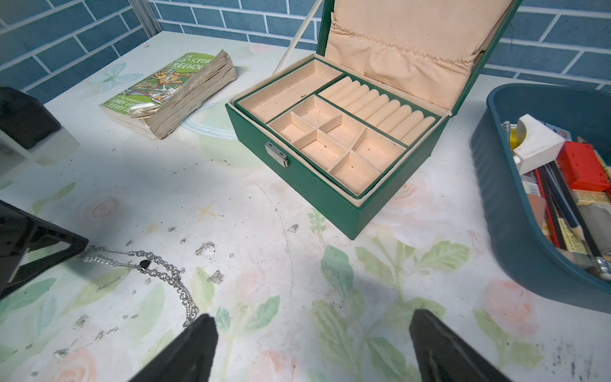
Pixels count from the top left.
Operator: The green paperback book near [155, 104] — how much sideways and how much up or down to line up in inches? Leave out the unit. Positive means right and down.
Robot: [-9.8, -2.4]
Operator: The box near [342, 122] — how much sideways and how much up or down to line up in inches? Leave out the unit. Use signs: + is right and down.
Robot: [1.7, -1.8]
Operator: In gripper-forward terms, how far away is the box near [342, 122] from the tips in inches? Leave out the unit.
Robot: 9.1
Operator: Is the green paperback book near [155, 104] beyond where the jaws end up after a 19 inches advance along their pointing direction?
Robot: no
